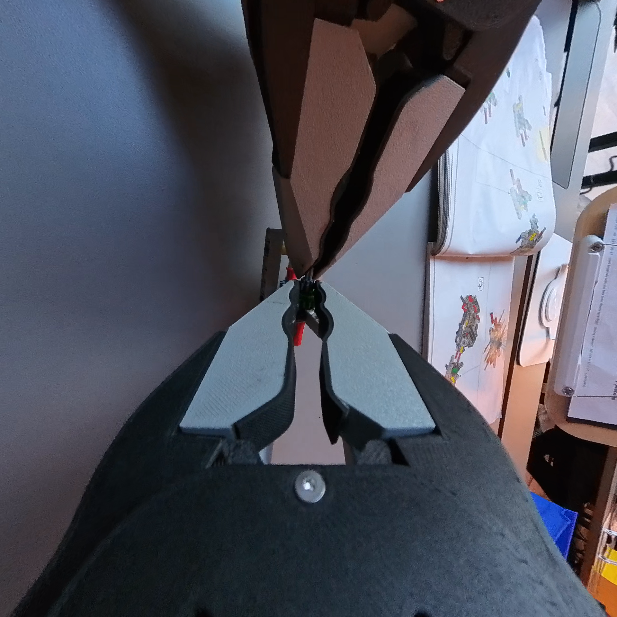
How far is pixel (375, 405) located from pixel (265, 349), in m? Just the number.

0.039

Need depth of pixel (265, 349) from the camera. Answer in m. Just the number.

0.088

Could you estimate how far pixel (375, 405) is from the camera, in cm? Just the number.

7.0

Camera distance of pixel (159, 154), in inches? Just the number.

5.3

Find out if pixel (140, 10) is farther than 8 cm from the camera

yes

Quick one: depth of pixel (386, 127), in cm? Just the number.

9.4

